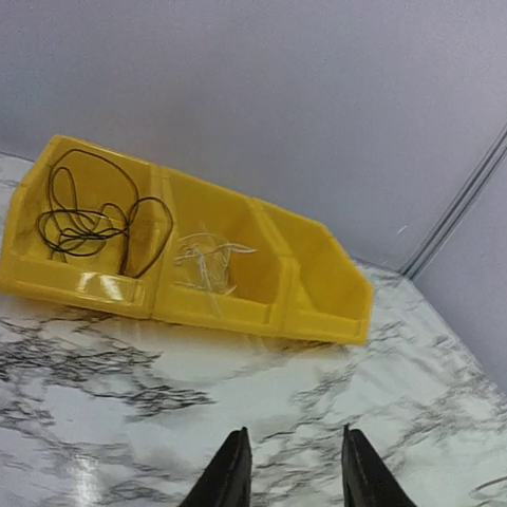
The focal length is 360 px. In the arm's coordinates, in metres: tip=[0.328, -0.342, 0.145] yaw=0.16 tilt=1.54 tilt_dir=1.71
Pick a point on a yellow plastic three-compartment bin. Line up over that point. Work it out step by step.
Yellow plastic three-compartment bin: pixel (315, 279)
Going straight down, the gripper lands: below the image
Error right in the image ≈ 0.098 m
Error up in the image ≈ 0.351 m
Image right, in the arm's axes = (cos(yaw), sin(yaw)) = (cos(0.16), sin(0.16)) = (0.987, 0.159)
Image up, in the arm's axes = (-sin(yaw), cos(yaw)) = (-0.159, 0.987)
Move = error right × image right + error up × image up = 0.098 × (0.987, 0.159) + 0.351 × (-0.159, 0.987) = (0.041, 0.362) m
New position = tip + move = (0.328, -0.342) + (0.041, 0.362) = (0.369, 0.020) m
Length of the move = √(0.041² + 0.362²) = 0.364 m
Lined up already (within 0.02 m)? 0.364 ≥ 0.02, so no
